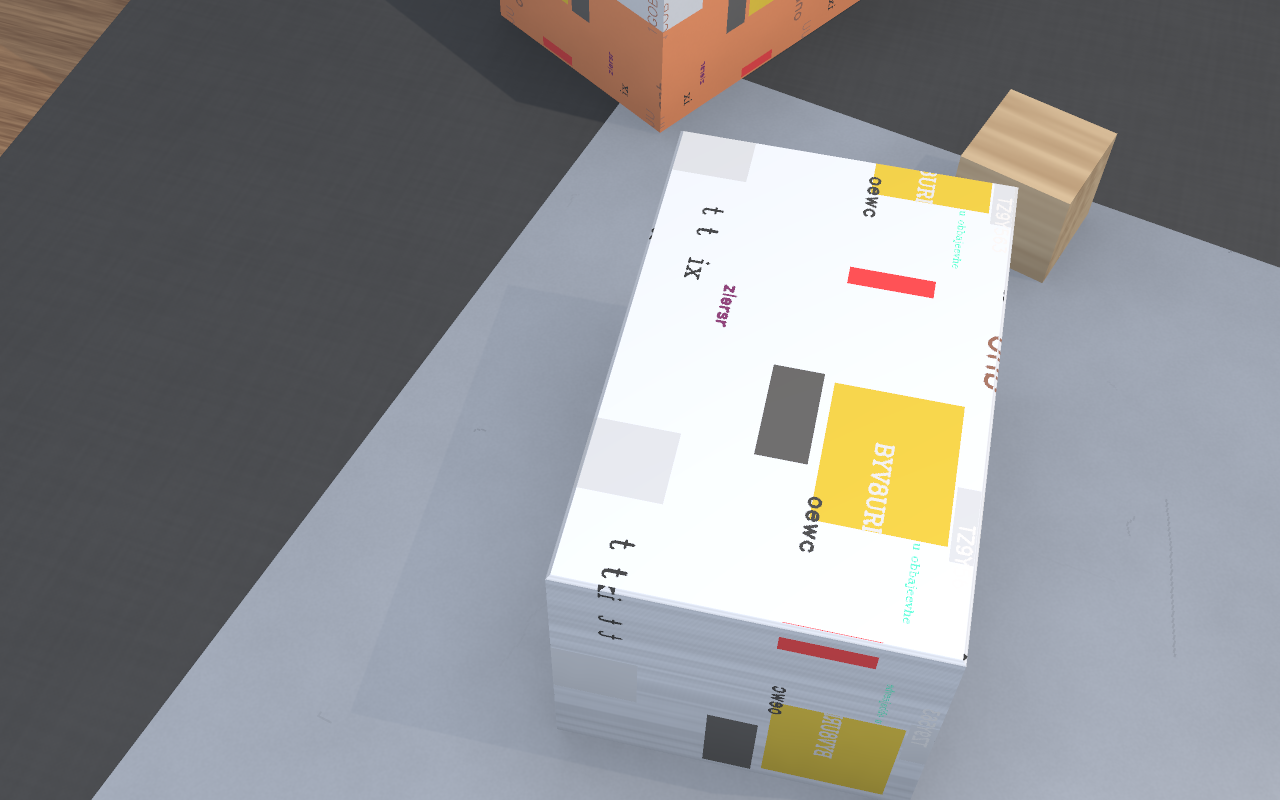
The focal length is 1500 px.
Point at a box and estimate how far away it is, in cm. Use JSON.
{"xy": [788, 470], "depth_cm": 28.8}
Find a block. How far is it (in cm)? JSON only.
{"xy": [1042, 172], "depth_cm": 38.8}
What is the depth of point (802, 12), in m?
0.454
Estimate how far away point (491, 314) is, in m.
0.398
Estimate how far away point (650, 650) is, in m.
0.288
